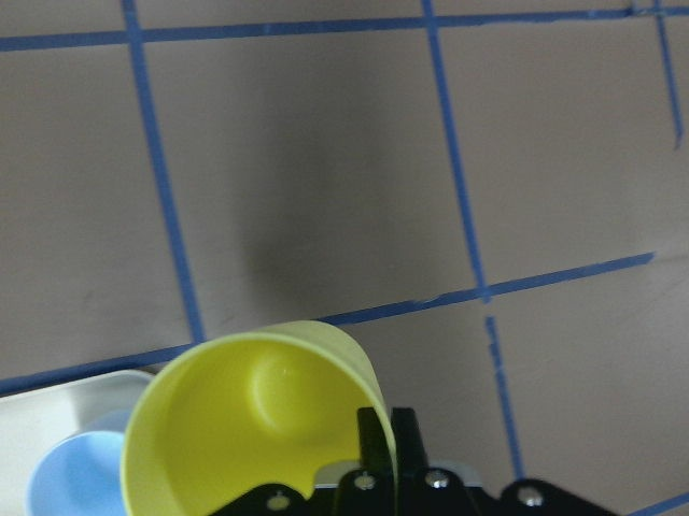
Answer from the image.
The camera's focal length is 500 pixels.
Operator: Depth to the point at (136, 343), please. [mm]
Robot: About 372 mm
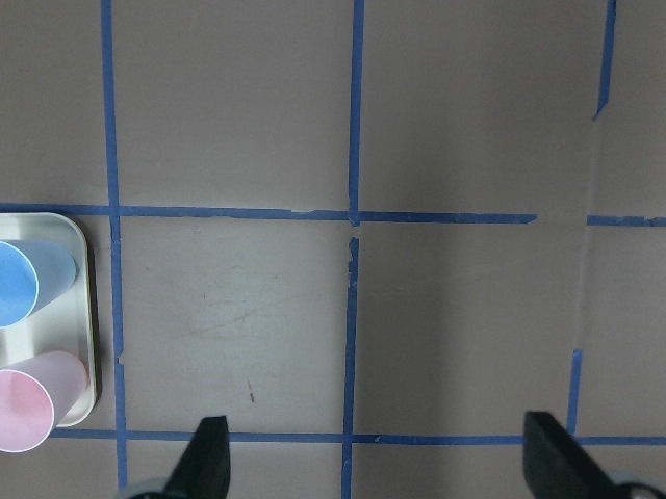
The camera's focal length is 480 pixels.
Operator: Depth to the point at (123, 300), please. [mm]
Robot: About 495 mm
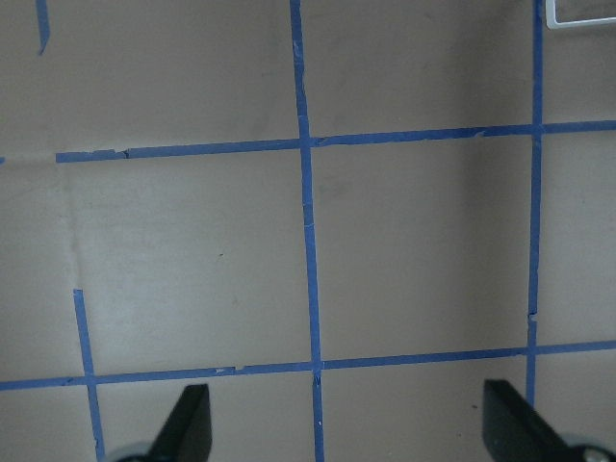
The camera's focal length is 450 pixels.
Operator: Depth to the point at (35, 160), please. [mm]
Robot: About 448 mm
